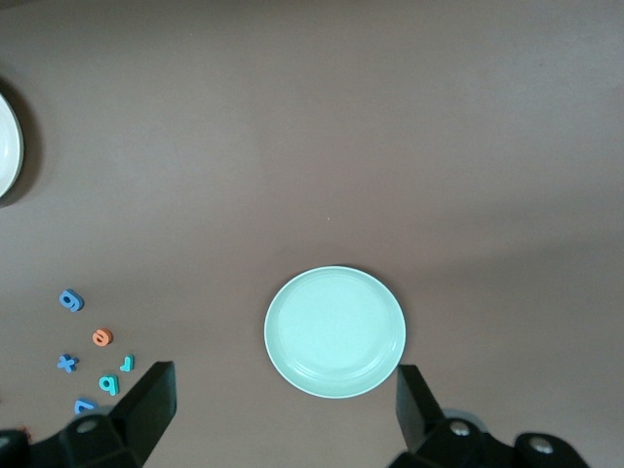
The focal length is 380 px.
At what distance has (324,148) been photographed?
1.661 ft

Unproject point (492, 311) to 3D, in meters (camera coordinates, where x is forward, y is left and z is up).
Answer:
(0.531, -0.253, -0.107)

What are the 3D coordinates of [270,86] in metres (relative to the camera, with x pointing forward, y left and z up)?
(0.496, 0.058, 0.197)

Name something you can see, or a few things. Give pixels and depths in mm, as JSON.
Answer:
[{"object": "green plate", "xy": [334, 332], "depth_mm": 549}]

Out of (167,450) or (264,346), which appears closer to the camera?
(264,346)

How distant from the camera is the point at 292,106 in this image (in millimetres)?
499

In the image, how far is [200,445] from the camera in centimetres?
60.6

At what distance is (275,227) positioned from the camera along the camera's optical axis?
0.531 metres

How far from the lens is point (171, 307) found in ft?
1.852

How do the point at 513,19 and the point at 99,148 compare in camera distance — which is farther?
the point at 99,148

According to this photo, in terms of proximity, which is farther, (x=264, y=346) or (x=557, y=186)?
(x=264, y=346)

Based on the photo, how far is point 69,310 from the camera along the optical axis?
577 mm

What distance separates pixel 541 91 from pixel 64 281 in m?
0.721

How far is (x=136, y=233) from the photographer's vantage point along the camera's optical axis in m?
0.547

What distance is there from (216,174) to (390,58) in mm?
275

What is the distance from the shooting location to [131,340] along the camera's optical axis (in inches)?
22.82

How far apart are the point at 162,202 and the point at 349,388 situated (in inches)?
15.01

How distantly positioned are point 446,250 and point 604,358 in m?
0.279
